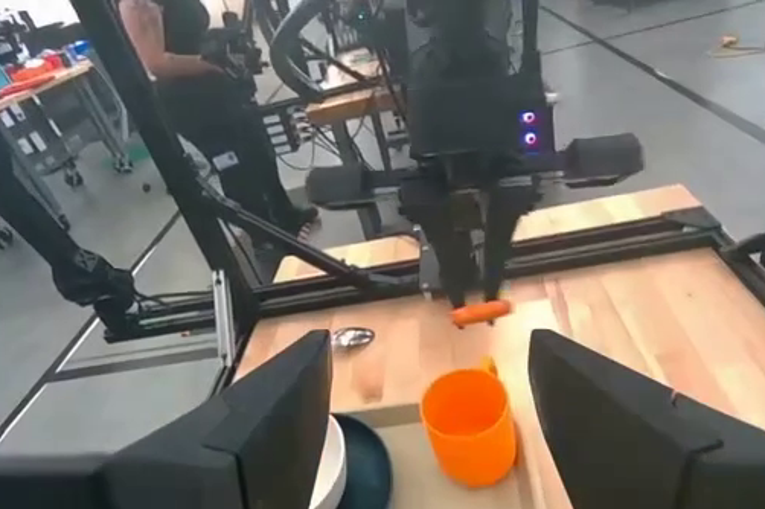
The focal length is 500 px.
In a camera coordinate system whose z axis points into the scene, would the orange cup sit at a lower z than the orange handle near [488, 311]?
no
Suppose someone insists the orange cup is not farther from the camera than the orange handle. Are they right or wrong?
wrong
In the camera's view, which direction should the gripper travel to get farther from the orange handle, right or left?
left
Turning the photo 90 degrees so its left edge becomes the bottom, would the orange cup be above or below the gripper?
above
